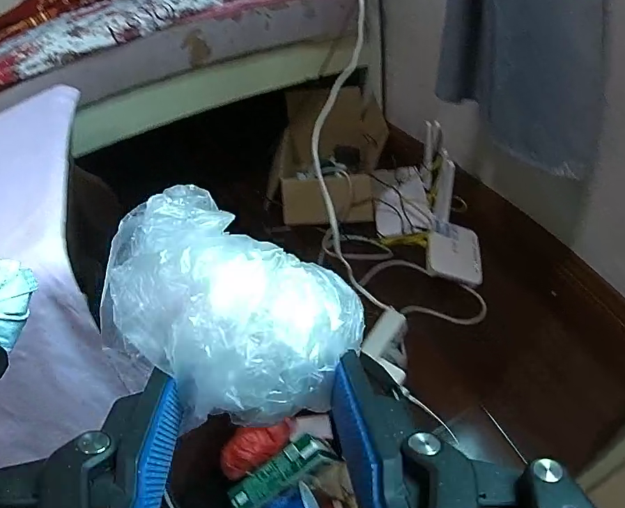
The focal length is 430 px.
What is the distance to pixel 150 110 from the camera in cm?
81.0

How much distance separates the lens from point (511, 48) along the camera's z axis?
48.9cm

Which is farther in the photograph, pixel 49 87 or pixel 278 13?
pixel 278 13

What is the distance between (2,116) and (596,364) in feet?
3.749

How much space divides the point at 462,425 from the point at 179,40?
85.7 cm

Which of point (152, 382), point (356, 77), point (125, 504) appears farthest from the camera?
point (356, 77)

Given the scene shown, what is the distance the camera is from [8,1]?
141.0 cm

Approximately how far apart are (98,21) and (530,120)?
0.785 meters

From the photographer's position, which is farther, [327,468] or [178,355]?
[327,468]

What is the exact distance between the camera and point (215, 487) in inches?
18.13

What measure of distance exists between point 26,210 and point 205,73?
615 mm

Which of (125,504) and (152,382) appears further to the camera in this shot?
(152,382)

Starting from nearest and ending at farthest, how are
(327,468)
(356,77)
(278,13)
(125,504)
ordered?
(125,504) < (327,468) < (278,13) < (356,77)

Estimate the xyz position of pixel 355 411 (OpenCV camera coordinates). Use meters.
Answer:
(0.010, 0.035, 0.091)

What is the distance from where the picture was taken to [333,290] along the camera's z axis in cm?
11.8

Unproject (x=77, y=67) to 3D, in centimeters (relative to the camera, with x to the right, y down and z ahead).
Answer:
(-43.5, -35.9, 66.6)

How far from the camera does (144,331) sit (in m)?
0.106

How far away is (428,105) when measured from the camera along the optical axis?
962 millimetres

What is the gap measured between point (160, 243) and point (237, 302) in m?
0.032

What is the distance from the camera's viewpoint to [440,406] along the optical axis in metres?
0.620

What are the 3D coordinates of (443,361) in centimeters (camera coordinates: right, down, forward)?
(22.3, 17.8, 68.1)

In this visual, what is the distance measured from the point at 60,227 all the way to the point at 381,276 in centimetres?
63.3

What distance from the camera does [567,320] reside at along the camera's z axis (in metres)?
0.710
